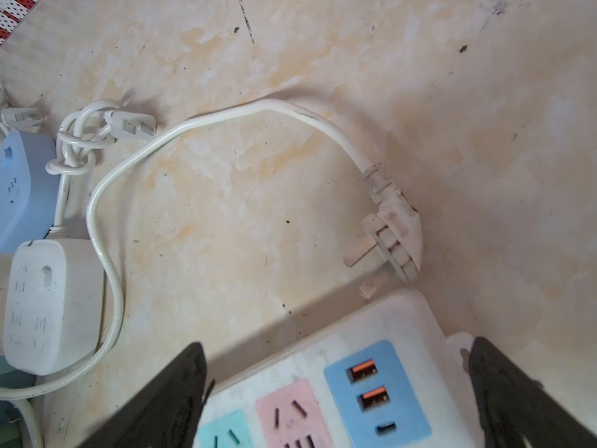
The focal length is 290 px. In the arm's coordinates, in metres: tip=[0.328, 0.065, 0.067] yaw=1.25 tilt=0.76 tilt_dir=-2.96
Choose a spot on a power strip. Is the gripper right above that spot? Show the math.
Power strip: pixel (368, 390)
Going straight down, the gripper lands at: (364, 333)
Gap right in the image: about 0.000 m
Gap up in the image: about -0.022 m
Image right, in the arm's axes = (cos(yaw), sin(yaw)) = (cos(1.25), sin(1.25)) = (0.315, 0.949)
Image up, in the arm's axes = (-sin(yaw), cos(yaw)) = (-0.949, 0.315)
Move = gap right * image right + gap up * image up = 0.000 * (0.315, 0.949) + (-0.022) * (-0.949, 0.315) = (0.021, -0.007) m
Goal = tip + move = (0.328, 0.065) + (0.021, -0.007) = (0.349, 0.058) m
Distance to move = sqrt(0.021^2 + (-0.007)^2) = 0.022 m
Lined up (within 0.02 m)? 0.022 >= 0.02, so no
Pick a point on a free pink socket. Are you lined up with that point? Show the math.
Free pink socket: pixel (296, 431)
Going straight down, the gripper lands at: (364, 333)
Gap right in the image: about -0.035 m
Gap up in the image: about -0.044 m
Image right, in the arm's axes = (cos(yaw), sin(yaw)) = (cos(1.25), sin(1.25)) = (0.315, 0.949)
Image up, in the arm's axes = (-sin(yaw), cos(yaw)) = (-0.949, 0.315)
Move = gap right * image right + gap up * image up = -0.035 * (0.315, 0.949) + (-0.044) * (-0.949, 0.315) = (0.031, -0.047) m
Goal = tip + move = (0.328, 0.065) + (0.031, -0.047) = (0.359, 0.018) m
Distance to move = sqrt(0.031^2 + (-0.047)^2) = 0.056 m
Lined up (within 0.02 m)? 0.056 >= 0.02, so no
